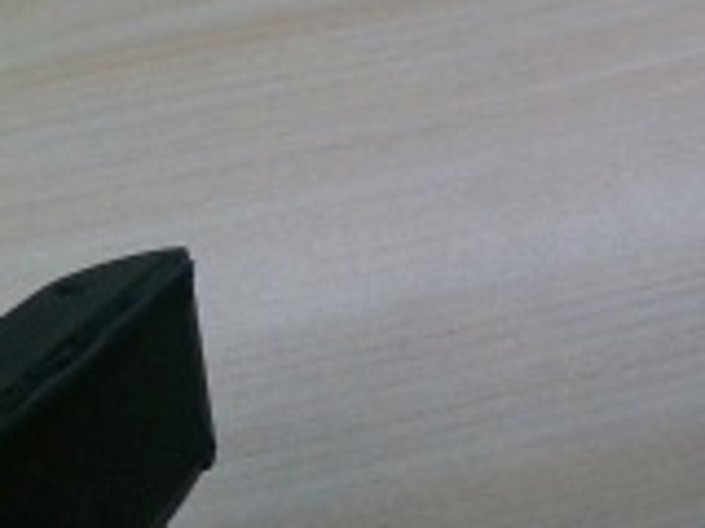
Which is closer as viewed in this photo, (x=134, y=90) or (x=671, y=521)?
(x=671, y=521)

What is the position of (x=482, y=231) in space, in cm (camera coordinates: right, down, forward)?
(2.0, -0.5, 14.9)

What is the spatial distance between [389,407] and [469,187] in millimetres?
38

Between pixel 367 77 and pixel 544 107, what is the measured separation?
3.0 centimetres

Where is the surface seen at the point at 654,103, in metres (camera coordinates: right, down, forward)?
(0.051, -0.027, 0.156)

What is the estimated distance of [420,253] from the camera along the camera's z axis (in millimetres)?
148

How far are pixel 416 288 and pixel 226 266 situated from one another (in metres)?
0.029

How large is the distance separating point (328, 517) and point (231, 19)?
89 mm

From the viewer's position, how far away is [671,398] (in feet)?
0.433

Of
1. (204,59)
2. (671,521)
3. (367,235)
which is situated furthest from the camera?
(204,59)

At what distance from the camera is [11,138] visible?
0.168 metres

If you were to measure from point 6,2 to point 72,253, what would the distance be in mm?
54

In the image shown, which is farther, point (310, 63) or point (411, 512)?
point (310, 63)

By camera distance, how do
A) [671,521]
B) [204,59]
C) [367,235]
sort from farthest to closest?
1. [204,59]
2. [367,235]
3. [671,521]

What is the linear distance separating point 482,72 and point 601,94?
0.021 m

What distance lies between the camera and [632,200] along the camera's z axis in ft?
0.484

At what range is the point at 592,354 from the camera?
137mm

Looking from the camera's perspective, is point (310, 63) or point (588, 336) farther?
point (310, 63)

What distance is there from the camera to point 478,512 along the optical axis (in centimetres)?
12.9

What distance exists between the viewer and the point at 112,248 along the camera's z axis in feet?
0.513

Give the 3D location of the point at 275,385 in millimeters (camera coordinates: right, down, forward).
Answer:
(-10, 17, 142)

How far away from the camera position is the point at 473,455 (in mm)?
133

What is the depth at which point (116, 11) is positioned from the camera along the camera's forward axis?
7.04 inches
